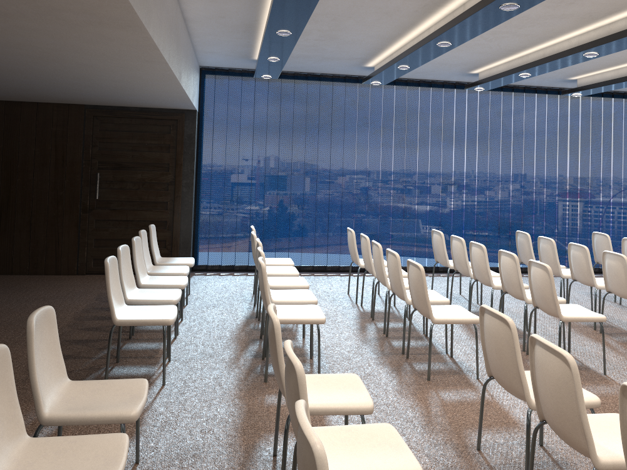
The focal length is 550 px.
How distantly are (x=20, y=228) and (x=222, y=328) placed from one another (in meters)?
3.99

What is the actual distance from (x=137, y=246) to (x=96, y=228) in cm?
274

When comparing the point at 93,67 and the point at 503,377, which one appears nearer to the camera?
the point at 503,377

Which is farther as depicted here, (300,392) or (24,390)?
(24,390)

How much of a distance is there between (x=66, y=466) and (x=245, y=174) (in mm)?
6419

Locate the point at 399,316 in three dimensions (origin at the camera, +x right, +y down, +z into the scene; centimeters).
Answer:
(98, 91, 644)

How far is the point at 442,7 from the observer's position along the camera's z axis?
474 centimetres

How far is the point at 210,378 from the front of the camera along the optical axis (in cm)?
444

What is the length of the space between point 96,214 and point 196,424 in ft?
16.9

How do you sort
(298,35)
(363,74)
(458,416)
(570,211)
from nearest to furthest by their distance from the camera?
(458,416) → (298,35) → (363,74) → (570,211)

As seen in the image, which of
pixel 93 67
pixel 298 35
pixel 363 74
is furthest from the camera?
pixel 363 74

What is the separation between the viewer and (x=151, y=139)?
7.99m

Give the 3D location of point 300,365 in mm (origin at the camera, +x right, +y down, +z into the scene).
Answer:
(-48, 496, 2228)

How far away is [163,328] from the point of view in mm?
4264

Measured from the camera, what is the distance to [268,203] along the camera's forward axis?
337 inches

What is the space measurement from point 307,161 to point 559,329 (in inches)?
188

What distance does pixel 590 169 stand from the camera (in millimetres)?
9289

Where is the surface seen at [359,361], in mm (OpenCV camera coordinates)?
(393, 1069, 4936)

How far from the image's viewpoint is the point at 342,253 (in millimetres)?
8820

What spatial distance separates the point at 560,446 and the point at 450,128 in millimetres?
6129

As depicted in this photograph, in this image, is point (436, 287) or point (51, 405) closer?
point (51, 405)

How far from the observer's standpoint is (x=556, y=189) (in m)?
9.27

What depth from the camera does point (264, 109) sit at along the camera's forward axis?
330 inches
